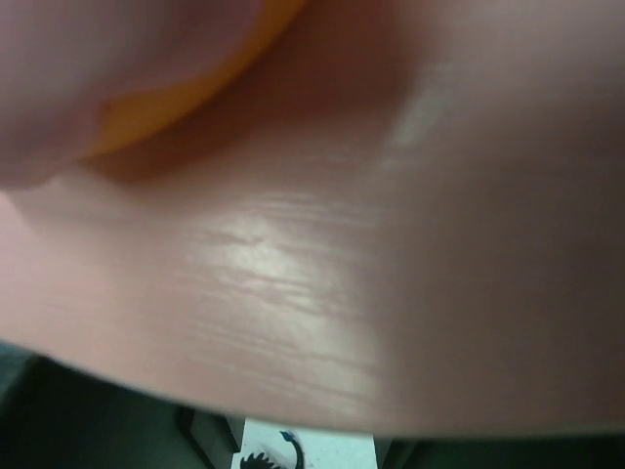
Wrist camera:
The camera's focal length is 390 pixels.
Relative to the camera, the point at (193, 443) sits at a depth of 7.0 cm.
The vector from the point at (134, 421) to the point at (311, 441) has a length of 36.8 cm.
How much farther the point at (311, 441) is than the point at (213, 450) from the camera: 28.9 cm.
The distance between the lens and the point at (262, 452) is 38.8 cm.
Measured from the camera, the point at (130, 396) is 4.6 cm away.
